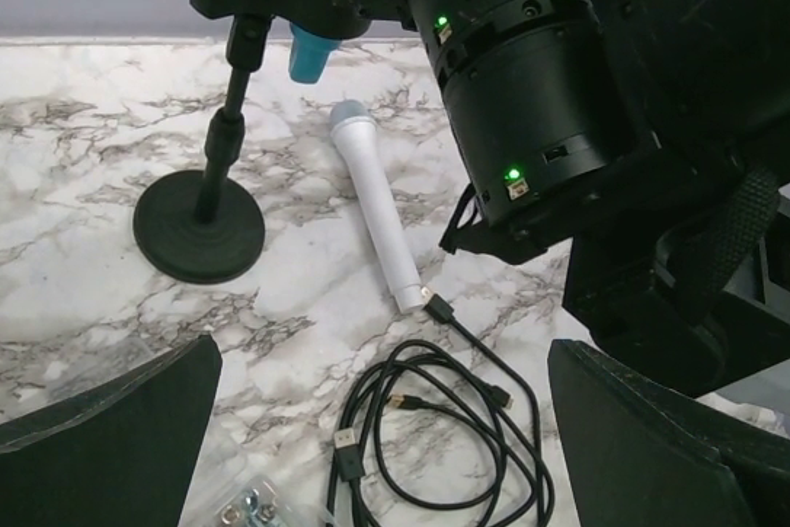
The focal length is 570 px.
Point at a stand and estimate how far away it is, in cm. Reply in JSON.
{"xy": [198, 224], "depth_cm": 48.6}
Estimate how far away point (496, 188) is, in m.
0.17
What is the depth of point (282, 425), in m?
0.46
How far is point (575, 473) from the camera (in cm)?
12.7
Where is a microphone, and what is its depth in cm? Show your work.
Pixel: (354, 131)
Edge pixels: (343, 101), (413, 311)
Size in pixels = sqrt((413 - 343)**2 + (311 - 101)**2) = 221 px
True size ~ 23.2 cm
Depth = focal length * true size / size in pixels = 570 * 23.2 / 221 = 59.8 cm
